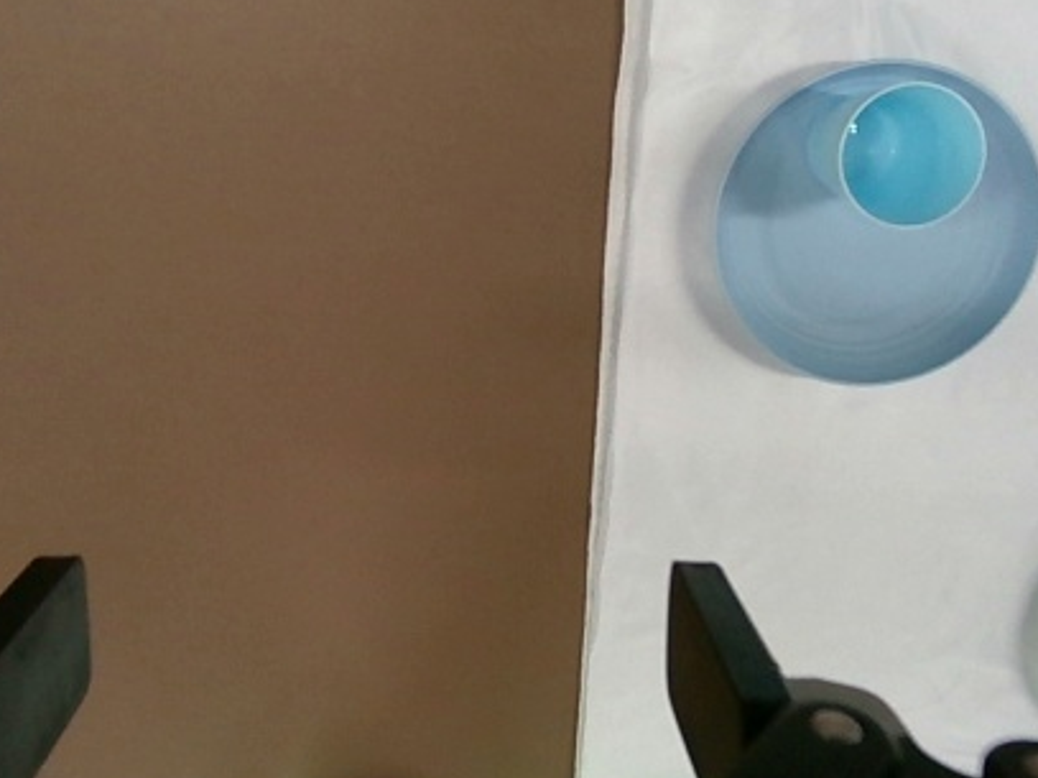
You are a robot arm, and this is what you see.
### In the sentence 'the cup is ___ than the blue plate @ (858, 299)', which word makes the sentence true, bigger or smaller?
smaller

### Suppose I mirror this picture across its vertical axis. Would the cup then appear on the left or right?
left

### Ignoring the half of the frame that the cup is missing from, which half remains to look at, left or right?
right

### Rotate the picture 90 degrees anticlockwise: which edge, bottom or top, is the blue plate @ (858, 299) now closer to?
top

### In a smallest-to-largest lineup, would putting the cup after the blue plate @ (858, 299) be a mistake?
yes

